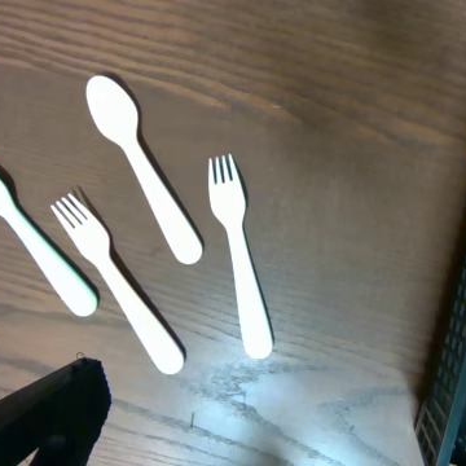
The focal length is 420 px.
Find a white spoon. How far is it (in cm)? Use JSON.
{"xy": [114, 110], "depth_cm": 32.5}
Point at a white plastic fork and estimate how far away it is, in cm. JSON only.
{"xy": [229, 205], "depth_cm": 32.4}
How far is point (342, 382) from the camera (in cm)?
33.0
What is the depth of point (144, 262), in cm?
33.2
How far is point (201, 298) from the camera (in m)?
0.332
